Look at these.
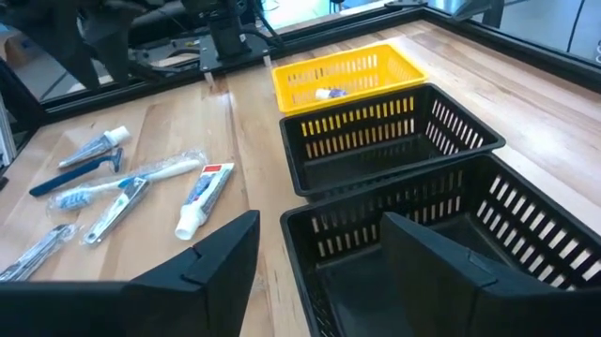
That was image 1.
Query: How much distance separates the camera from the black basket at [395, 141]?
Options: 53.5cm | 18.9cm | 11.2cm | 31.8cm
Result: 31.8cm
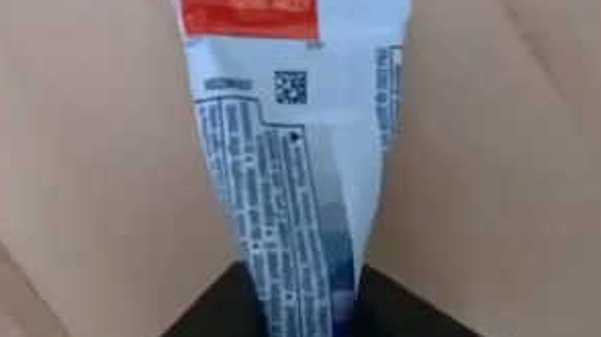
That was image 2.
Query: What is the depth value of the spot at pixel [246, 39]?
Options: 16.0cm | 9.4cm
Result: 9.4cm
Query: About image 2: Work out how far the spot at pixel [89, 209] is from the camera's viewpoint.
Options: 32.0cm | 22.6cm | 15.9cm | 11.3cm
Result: 11.3cm
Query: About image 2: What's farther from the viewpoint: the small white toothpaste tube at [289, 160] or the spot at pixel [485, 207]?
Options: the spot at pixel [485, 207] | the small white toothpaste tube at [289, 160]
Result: the spot at pixel [485, 207]
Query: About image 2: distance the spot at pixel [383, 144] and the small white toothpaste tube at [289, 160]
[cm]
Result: 1.5cm.
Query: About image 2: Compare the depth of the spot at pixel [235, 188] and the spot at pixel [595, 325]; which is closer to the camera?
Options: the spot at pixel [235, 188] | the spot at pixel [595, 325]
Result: the spot at pixel [235, 188]
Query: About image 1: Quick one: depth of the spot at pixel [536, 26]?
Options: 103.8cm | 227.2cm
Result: 227.2cm
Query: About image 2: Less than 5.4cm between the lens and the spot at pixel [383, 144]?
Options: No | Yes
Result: No
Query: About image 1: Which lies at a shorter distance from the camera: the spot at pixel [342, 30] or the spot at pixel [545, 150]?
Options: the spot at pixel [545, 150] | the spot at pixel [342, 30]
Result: the spot at pixel [545, 150]
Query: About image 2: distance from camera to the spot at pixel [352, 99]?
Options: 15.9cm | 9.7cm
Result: 9.7cm
